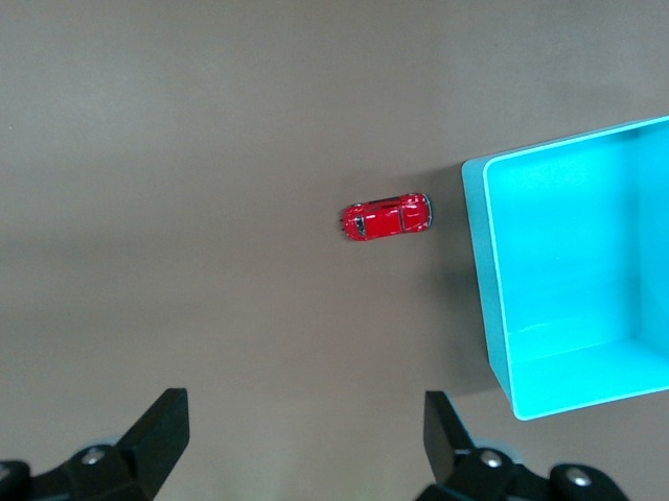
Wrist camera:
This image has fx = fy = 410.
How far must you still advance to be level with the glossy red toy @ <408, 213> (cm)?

34 cm

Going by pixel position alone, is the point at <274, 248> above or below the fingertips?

above

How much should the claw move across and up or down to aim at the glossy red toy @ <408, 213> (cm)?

10 cm right and 7 cm up

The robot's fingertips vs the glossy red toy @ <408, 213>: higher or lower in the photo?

lower

